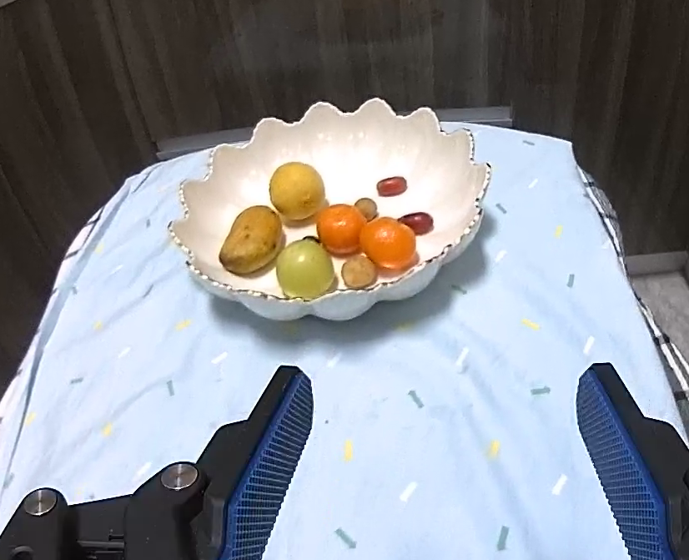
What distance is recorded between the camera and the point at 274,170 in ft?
1.731

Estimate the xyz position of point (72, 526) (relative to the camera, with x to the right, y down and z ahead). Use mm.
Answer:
(-50, 44, 75)

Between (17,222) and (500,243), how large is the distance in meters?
0.955

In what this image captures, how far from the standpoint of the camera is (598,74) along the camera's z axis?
0.642m

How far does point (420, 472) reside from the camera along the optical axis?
0.308m

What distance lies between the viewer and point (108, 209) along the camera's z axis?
57.3cm

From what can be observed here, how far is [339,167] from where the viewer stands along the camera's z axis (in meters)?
0.531

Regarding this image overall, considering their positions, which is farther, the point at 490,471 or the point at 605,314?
the point at 605,314

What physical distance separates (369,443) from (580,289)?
0.205 meters

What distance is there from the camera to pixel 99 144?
0.805 m

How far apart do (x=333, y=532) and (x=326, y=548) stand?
1.1 cm

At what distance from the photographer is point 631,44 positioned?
1.961 feet

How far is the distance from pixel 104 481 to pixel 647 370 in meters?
0.399

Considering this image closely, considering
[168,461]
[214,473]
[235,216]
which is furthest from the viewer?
[235,216]

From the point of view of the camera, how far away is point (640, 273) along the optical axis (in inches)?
36.58

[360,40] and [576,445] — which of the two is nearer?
[576,445]

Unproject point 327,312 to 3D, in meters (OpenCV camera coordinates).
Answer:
(-0.012, 0.023, 0.363)

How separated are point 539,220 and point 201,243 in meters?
0.306

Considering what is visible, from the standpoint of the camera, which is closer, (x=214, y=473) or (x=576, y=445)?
(x=214, y=473)

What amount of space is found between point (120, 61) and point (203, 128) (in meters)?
0.178

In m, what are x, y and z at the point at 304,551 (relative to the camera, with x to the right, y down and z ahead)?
(-0.030, 0.164, 0.283)

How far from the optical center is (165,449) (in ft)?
1.140

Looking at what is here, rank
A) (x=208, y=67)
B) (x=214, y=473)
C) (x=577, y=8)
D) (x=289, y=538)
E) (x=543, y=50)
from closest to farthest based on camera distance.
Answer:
(x=214, y=473), (x=289, y=538), (x=577, y=8), (x=543, y=50), (x=208, y=67)
